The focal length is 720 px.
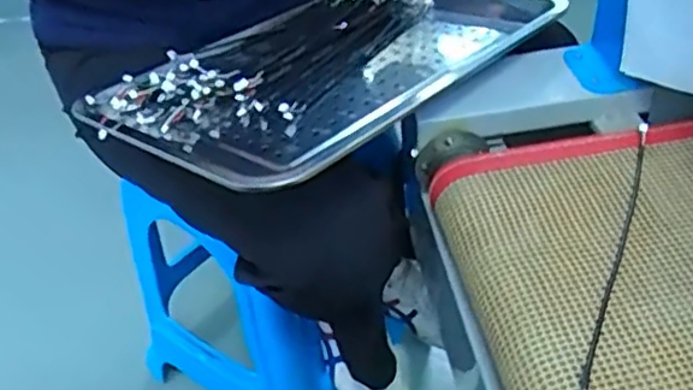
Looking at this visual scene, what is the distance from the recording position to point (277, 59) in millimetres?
707

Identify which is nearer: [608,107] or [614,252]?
[614,252]

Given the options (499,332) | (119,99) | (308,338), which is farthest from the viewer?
(308,338)

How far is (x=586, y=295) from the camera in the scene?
455mm

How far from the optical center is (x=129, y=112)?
2.166 ft

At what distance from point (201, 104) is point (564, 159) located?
32.1 centimetres

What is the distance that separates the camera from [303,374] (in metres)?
0.975

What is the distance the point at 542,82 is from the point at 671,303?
10.03 inches

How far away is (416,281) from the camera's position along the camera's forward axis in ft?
3.181

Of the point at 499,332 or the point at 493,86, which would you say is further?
the point at 493,86

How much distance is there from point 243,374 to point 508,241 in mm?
590

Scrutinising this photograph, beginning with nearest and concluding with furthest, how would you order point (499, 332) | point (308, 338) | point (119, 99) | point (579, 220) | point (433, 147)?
point (499, 332)
point (579, 220)
point (433, 147)
point (119, 99)
point (308, 338)

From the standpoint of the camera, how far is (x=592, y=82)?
61.8cm

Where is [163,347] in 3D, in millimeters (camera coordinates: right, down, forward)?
(-253, 214, 1059)

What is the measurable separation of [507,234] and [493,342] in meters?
0.086

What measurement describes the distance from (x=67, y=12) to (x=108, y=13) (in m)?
0.040

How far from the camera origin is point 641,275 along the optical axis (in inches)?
18.12

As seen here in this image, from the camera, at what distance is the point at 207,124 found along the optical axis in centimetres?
65.0

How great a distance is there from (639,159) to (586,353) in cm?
19.0

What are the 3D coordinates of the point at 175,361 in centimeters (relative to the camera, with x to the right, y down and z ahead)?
(-23.8, 23.5, 106.1)

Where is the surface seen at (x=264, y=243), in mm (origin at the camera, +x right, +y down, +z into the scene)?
(-71, 43, 649)

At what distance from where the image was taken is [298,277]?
0.622 meters

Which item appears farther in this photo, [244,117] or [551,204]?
[244,117]
